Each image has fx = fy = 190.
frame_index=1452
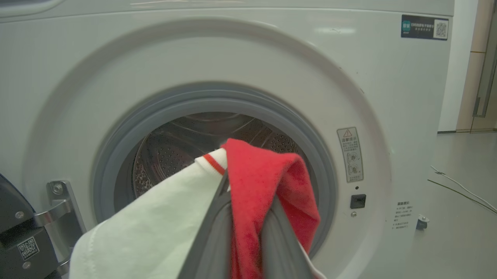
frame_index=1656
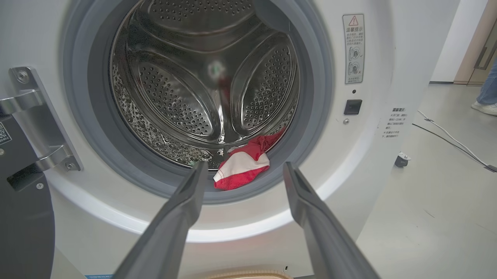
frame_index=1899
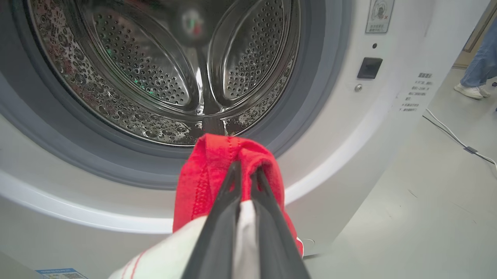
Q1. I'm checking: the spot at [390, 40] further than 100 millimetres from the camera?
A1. Yes.

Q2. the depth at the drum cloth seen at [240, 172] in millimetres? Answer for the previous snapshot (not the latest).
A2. 311 millimetres.

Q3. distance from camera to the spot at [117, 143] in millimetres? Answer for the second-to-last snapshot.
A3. 264 millimetres.

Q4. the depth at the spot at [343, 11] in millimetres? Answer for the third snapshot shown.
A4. 158 millimetres.

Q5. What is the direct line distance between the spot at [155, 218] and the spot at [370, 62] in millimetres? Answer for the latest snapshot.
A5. 340 millimetres.

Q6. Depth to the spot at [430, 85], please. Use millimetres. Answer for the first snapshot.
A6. 222 millimetres.

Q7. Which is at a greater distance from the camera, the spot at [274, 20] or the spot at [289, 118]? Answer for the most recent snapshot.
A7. The spot at [274, 20].

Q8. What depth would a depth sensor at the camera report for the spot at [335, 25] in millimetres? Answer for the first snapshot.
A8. 198 millimetres.

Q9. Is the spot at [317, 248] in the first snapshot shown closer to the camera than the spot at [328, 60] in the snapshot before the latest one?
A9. No.

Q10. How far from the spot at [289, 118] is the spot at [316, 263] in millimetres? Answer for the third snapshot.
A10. 480 millimetres.

